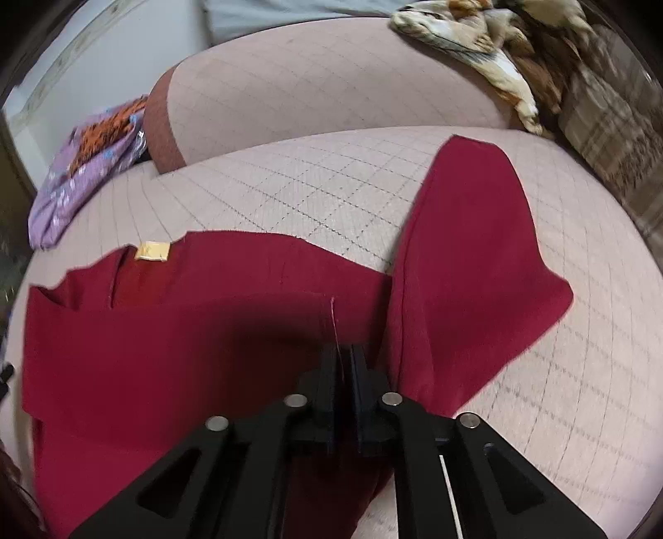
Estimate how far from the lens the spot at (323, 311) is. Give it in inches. It's 5.7 inches away.
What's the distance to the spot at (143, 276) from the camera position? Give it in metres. Maybe 0.190 metres.
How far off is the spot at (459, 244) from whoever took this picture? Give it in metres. Its depth is about 0.168 metres.
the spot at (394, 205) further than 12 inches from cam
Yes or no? No.
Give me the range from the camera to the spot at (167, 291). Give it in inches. Roughly 7.0 inches from the viewpoint.
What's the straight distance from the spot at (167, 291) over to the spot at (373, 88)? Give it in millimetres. Looks like 394 millimetres.
